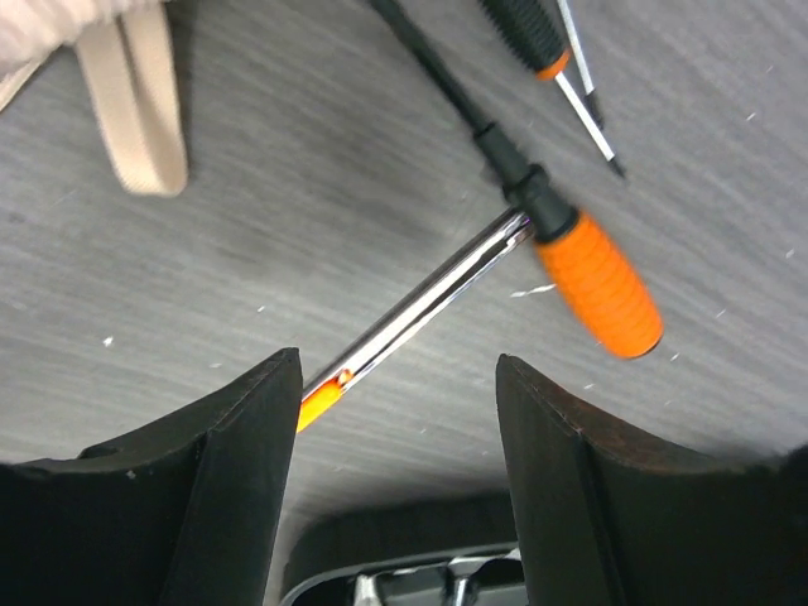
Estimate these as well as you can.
If you push the ribbed orange handle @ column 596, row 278 toward the centre of the photo, on which side of it are you, right or left?
right
Which half, top or bottom, does the ribbed orange handle occupy after the frame is given a three-quarter turn anticlockwise?
bottom
